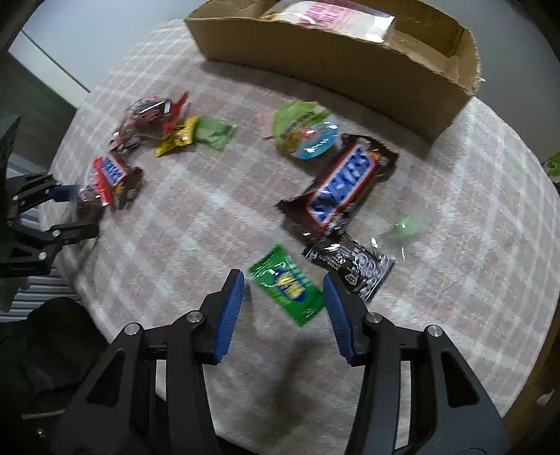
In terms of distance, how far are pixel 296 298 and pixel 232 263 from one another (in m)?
0.047

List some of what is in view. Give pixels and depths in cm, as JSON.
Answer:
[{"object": "small green packet", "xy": [287, 285], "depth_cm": 12.2}, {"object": "box", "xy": [333, 60], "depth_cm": 11.4}, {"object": "dark wrapped sweet", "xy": [350, 266], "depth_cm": 11.5}, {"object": "green-lidded cup", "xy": [306, 131], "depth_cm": 12.6}]

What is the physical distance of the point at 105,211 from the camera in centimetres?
16.0

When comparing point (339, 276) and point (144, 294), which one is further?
point (144, 294)

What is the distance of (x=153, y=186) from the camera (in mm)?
156

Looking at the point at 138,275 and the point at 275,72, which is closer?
the point at 138,275

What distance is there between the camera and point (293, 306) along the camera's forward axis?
0.394ft

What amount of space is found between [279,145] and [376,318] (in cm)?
12.6

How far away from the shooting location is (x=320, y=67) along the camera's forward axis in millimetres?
129

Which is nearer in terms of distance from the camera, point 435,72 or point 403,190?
point 435,72

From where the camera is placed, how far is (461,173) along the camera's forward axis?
0.407 ft

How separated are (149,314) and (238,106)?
0.184 meters

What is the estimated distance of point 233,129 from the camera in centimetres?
15.6

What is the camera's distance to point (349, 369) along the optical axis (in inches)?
4.32

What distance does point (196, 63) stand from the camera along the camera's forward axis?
186mm

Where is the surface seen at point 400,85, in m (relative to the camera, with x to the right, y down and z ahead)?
(0.076, -0.087, 0.102)

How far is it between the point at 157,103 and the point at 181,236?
11.4 centimetres

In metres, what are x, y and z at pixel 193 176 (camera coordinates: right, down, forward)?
(-0.067, -0.034, 0.153)
